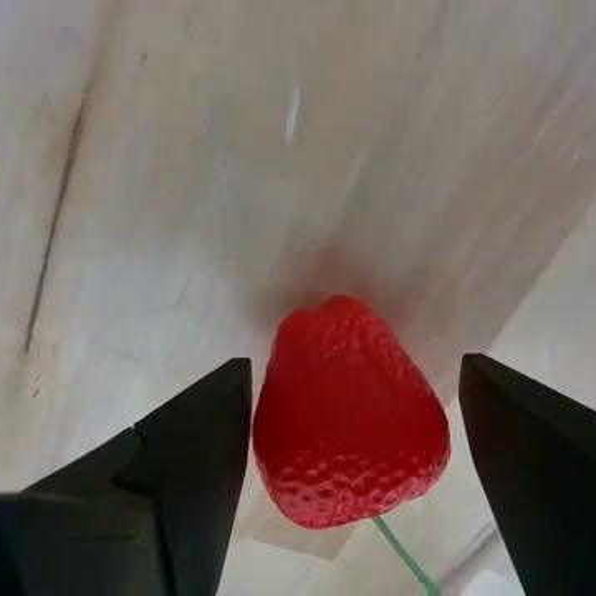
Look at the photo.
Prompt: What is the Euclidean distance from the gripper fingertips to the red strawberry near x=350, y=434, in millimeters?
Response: 20 millimeters.

